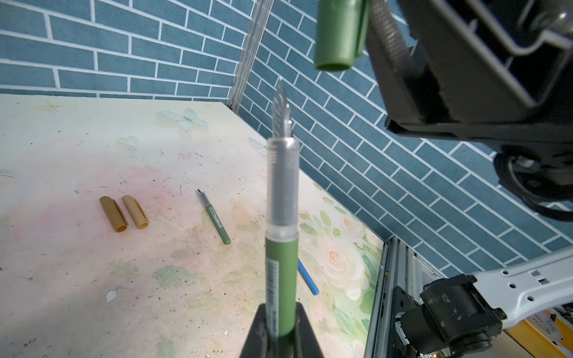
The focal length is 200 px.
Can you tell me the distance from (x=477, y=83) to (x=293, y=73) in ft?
2.206

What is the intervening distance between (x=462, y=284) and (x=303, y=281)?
244mm

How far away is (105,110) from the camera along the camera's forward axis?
429 mm

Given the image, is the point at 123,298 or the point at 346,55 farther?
the point at 123,298

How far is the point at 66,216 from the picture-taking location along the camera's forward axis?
263 mm

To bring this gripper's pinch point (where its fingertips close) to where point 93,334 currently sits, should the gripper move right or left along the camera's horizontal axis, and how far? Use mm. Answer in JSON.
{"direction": "left", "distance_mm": 187}

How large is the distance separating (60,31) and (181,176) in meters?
0.303

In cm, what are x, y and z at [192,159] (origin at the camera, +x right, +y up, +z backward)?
(-19.4, 7.6, -45.0)

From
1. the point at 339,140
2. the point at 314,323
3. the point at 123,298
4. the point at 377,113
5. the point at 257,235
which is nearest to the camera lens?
the point at 123,298

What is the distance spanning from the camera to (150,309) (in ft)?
0.778

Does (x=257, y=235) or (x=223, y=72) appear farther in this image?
(x=223, y=72)

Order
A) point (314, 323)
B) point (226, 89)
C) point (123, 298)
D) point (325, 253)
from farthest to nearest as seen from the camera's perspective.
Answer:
point (226, 89) → point (325, 253) → point (314, 323) → point (123, 298)

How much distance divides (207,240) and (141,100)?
41.6 cm

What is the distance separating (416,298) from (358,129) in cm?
44.2

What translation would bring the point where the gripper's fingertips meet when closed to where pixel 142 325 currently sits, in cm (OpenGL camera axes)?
(-15.2, -8.4, -13.0)

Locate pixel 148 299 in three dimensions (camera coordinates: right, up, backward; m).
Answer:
(-0.158, -0.117, -0.243)

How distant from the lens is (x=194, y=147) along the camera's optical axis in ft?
1.580

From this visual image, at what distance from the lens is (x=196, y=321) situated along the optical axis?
0.821ft

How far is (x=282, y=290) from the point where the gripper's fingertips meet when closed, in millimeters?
34

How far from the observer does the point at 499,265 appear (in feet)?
1.742

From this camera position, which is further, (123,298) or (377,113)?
(377,113)

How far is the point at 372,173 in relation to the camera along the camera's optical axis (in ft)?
2.042

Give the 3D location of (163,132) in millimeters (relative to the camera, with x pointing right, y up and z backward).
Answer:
(-269, 138, -467)

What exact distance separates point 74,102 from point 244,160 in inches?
14.04

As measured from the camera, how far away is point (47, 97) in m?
0.380

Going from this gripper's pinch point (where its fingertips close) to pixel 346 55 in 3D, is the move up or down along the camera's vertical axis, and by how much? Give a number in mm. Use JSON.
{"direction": "up", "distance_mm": 90}

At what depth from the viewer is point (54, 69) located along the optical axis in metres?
0.374
